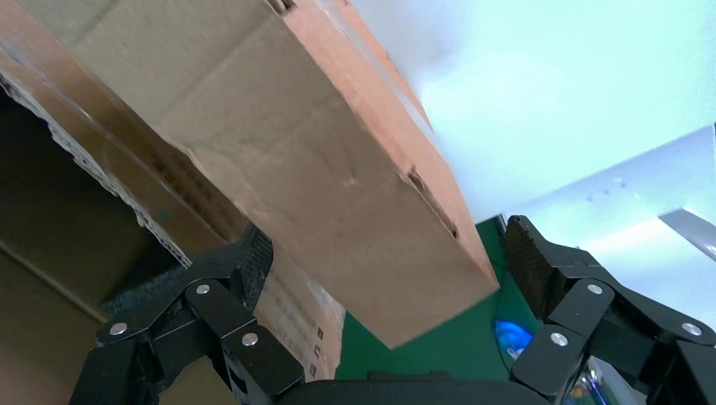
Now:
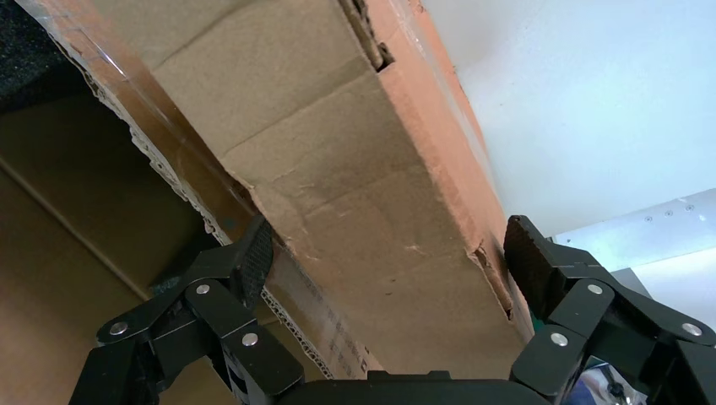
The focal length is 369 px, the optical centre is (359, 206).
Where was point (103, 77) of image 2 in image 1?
[15, 76]
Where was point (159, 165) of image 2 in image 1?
[83, 161]
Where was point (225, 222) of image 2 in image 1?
[158, 213]
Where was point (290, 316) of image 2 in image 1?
hidden
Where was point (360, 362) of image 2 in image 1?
[313, 347]
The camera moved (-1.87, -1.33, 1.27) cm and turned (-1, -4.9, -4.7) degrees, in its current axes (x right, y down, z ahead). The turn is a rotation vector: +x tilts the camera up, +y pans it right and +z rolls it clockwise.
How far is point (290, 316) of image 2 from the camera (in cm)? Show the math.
Same point in image 1: hidden, so can't triangulate
Depth ≈ 19.7 cm
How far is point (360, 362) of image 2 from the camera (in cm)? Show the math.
Same point in image 1: (313, 347)
Lens distortion: small
With the camera's turn undone = (313, 347) rotated by (1, 4.9, 4.7) degrees = (334, 336)
Parallax in x = 334 − 360 = -26 px
Pixels from centre = 334 − 359 = -25 px
Depth = (focal length × move right − pixels from centre × move ahead) ÷ parallax = (369 × (-1.87) − (-25) × 1.27) ÷ (-26) = (-690.03 − (-31.75)) ÷ (-26) = -658.28 ÷ (-26) = 25.3 cm
